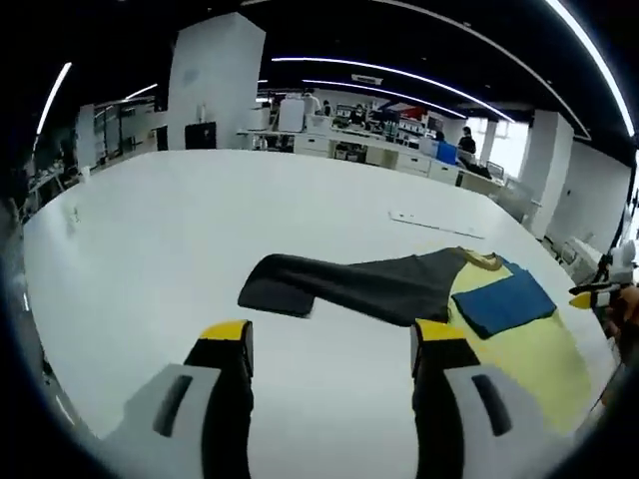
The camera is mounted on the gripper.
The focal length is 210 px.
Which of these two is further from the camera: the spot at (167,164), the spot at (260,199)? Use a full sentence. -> Measured from the camera, the farther of the spot at (167,164) and the spot at (260,199) is the spot at (167,164).
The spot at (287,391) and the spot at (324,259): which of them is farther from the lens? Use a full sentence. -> Of the two, the spot at (287,391) and the spot at (324,259), the farther is the spot at (324,259).
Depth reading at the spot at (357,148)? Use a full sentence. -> In camera coordinates, the spot at (357,148) has a depth of 4873 mm.
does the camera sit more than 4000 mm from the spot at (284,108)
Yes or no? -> no
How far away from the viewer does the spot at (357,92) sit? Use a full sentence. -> Along the camera's viewing axis, the spot at (357,92) is 5405 mm out.
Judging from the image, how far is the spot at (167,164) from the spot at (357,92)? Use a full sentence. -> The 3D distance between the spot at (167,164) and the spot at (357,92) comes to 6394 mm.
